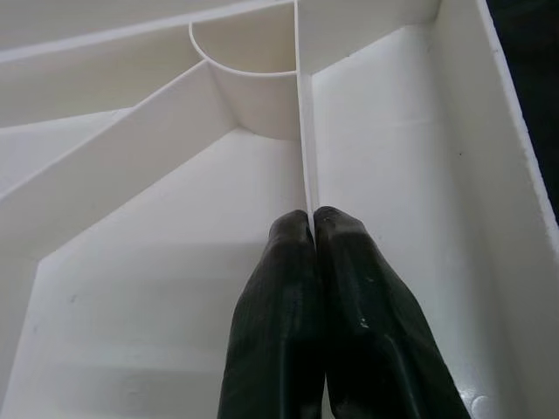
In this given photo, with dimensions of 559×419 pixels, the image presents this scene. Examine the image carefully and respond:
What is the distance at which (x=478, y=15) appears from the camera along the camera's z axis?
3.84 inches

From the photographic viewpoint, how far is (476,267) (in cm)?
10.3

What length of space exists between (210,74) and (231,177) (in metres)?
0.039

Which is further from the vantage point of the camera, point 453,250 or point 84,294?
point 84,294

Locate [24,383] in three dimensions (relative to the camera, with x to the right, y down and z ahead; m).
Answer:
(-0.100, 0.067, 0.137)

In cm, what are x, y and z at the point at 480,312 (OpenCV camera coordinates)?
(5.6, 2.9, 9.8)

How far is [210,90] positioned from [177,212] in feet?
0.162

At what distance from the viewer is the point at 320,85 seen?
5.48 inches

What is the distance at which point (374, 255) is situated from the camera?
0.226 feet

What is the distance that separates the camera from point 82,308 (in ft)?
0.464

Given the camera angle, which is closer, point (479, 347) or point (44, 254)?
point (479, 347)

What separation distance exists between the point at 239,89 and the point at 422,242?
81 millimetres

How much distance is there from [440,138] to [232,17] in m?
0.083

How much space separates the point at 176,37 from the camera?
13.5cm

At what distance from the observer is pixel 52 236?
0.147 m

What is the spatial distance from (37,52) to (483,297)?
19.0 cm

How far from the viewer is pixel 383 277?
0.207 ft

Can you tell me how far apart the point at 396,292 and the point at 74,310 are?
0.441ft

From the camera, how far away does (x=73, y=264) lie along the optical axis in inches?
5.93

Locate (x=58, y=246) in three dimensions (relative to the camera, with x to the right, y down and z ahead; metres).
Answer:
(-0.098, 0.016, 0.155)
